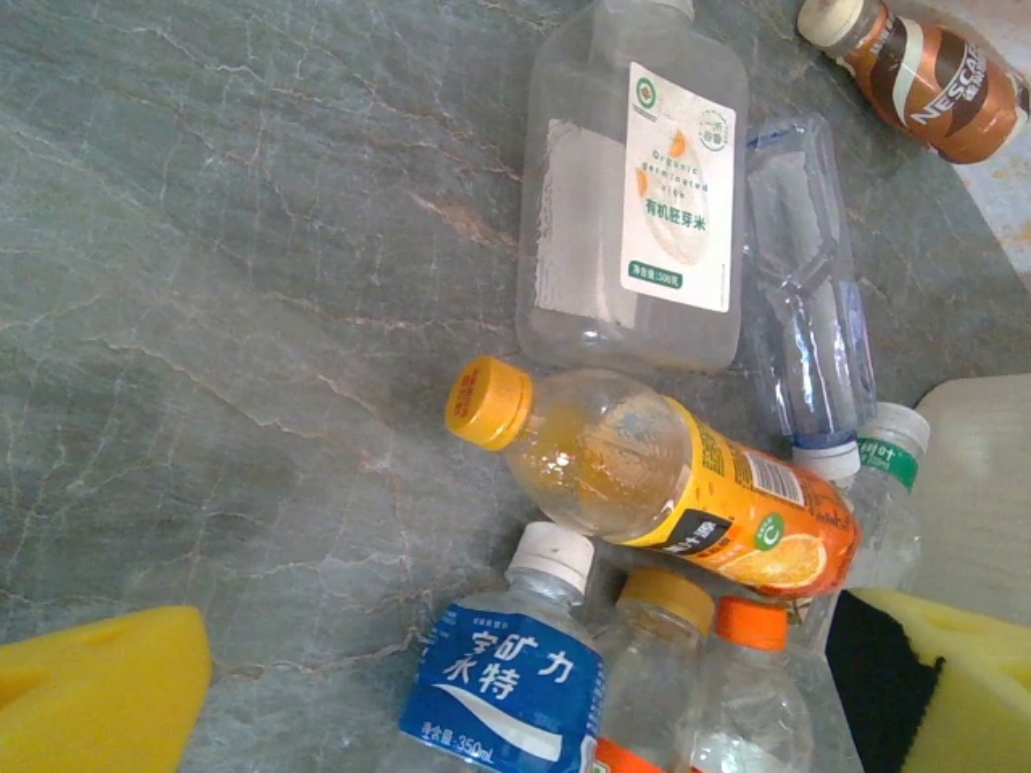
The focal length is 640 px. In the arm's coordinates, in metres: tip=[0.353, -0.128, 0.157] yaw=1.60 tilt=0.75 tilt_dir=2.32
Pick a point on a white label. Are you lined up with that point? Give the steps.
White label: pixel (679, 176)
Spot straight below the gripper: (273, 500)
Error right in the picture: about 0.141 m
Error up in the picture: about 0.119 m
Picture right, in the arm's axes = (cos(yaw), sin(yaw)) = (cos(1.60), sin(1.60)) = (-0.029, 1.000)
Picture up, in the arm's axes = (-sin(yaw), cos(yaw)) = (-1.000, -0.029)
Move = error right * picture right + error up * picture up = 0.141 * (-0.029, 1.000) + 0.119 * (-1.000, -0.029) = (-0.123, 0.138) m
Target = tip + move = (0.353, -0.128) + (-0.123, 0.138) = (0.230, 0.010) m
Length of the move = sqrt((-0.123)^2 + 0.138^2) = 0.185 m
Lined up (within 0.02 m)? 0.185 >= 0.02, so no
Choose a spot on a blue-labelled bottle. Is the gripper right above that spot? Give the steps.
Blue-labelled bottle: pixel (506, 696)
Spot straight below the gripper: (273, 500)
Error right in the picture: about 0.057 m
Error up in the picture: about -0.061 m
Picture right, in the arm's axes = (cos(yaw), sin(yaw)) = (cos(1.60), sin(1.60)) = (-0.029, 1.000)
Picture up, in the arm's axes = (-sin(yaw), cos(yaw)) = (-1.000, -0.029)
Move = error right * picture right + error up * picture up = 0.057 * (-0.029, 1.000) + (-0.061) * (-1.000, -0.029) = (0.059, 0.059) m
Target = tip + move = (0.353, -0.128) + (0.059, 0.059) = (0.412, -0.069) m
Length of the move = sqrt(0.059^2 + 0.059^2) = 0.083 m
Lined up (within 0.02 m)? 0.083 >= 0.02, so no
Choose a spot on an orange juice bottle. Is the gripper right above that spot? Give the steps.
Orange juice bottle: pixel (609, 458)
Spot straight below the gripper: (273, 500)
Error right in the picture: about 0.099 m
Error up in the picture: about 0.012 m
Picture right, in the arm's axes = (cos(yaw), sin(yaw)) = (cos(1.60), sin(1.60)) = (-0.029, 1.000)
Picture up, in the arm's axes = (-sin(yaw), cos(yaw)) = (-1.000, -0.029)
Move = error right * picture right + error up * picture up = 0.099 * (-0.029, 1.000) + 0.012 * (-1.000, -0.029) = (-0.015, 0.099) m
Target = tip + move = (0.353, -0.128) + (-0.015, 0.099) = (0.338, -0.029) m
Length of the move = sqrt((-0.015)^2 + 0.099^2) = 0.100 m
Lined up (within 0.02 m)? 0.100 >= 0.02, so no
